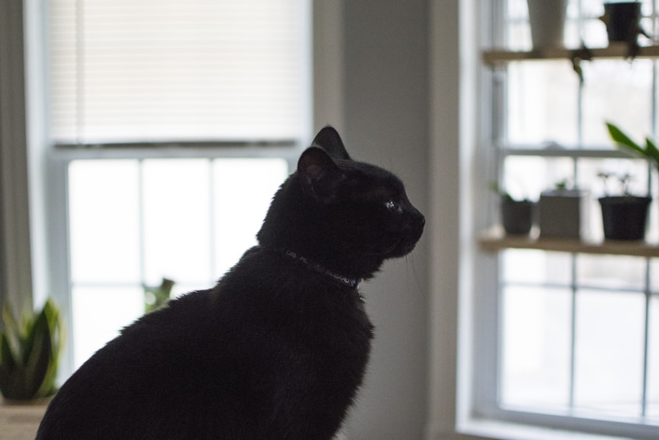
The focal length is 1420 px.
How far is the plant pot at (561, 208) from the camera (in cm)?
296.8
